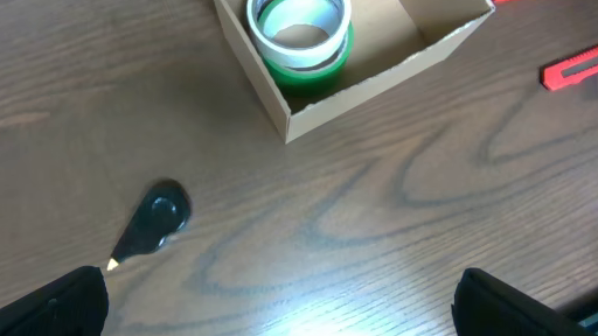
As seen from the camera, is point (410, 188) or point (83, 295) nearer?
point (83, 295)

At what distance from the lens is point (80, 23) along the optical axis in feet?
1.27

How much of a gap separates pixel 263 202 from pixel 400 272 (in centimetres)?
14.5

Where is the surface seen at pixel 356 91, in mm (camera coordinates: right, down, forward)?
(46, -62, 307)

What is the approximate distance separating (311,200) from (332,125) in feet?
0.26

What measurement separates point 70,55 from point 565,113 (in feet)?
1.70

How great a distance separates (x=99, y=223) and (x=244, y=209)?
0.463 feet

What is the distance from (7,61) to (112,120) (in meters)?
0.14

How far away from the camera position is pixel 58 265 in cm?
34.9

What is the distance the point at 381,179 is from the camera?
37.8 cm

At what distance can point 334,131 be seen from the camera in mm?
383

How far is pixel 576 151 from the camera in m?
0.39

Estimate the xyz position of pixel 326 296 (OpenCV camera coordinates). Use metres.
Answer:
(0.025, 0.120, 0.358)

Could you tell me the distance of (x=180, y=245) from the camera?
35.8 centimetres

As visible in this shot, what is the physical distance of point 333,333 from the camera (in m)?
0.35

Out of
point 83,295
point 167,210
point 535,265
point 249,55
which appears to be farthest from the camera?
point 535,265

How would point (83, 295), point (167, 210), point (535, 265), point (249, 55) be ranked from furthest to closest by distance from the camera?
point (535, 265), point (167, 210), point (249, 55), point (83, 295)

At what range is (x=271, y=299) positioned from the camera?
355 millimetres

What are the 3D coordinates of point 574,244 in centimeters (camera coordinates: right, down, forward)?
(26.2, 7.3, 37.7)

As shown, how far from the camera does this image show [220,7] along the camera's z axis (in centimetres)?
30.7

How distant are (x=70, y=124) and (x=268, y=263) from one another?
244 millimetres

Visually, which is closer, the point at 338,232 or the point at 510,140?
the point at 338,232

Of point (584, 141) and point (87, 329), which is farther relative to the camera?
point (584, 141)
